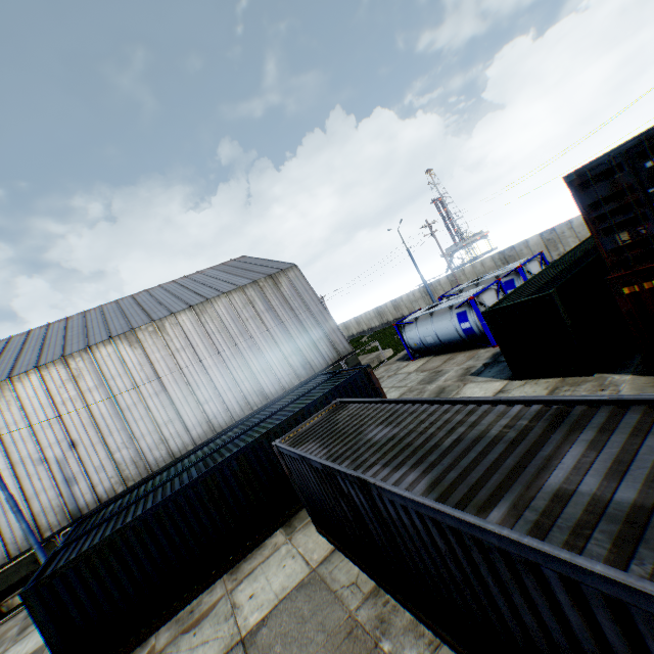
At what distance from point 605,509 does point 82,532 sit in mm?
14204

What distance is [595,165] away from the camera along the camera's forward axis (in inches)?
325

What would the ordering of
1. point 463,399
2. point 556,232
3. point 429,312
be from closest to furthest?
point 463,399 < point 429,312 < point 556,232

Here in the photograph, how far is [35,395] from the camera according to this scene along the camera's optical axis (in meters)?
20.4

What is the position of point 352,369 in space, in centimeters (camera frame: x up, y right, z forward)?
(-194, 114, 1493)

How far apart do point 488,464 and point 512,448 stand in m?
0.42

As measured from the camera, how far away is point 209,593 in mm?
9586

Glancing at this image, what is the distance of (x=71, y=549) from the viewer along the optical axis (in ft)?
33.0

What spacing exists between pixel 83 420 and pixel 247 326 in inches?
484

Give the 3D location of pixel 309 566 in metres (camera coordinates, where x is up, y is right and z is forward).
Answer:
(-6.28, -0.47, 8.57)

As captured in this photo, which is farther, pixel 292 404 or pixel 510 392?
pixel 292 404

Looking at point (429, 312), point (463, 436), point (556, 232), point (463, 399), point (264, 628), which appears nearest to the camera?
point (463, 436)

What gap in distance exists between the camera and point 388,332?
144 ft

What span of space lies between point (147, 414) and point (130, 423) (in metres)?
1.10

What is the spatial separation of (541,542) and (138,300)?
35.0 metres

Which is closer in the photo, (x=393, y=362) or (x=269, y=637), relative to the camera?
(x=269, y=637)

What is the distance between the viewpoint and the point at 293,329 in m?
27.8

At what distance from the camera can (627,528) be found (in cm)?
266

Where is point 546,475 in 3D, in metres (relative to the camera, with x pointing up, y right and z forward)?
(-1.64, 2.42, 3.61)

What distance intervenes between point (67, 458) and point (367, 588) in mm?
20908

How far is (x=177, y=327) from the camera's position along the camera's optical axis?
24.8 m

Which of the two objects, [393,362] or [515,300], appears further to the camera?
[393,362]

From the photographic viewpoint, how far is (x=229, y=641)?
7.53 meters
